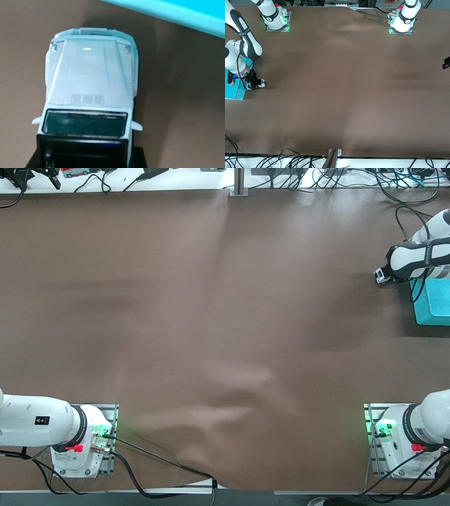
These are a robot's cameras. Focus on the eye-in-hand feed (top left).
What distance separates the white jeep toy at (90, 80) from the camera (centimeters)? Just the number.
14.0
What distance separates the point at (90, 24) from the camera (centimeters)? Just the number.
17.7
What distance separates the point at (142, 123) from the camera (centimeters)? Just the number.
18.4
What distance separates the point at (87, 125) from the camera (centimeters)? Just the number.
13.4
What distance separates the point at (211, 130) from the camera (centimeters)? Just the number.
18.0
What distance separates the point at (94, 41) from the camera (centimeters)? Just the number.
14.2
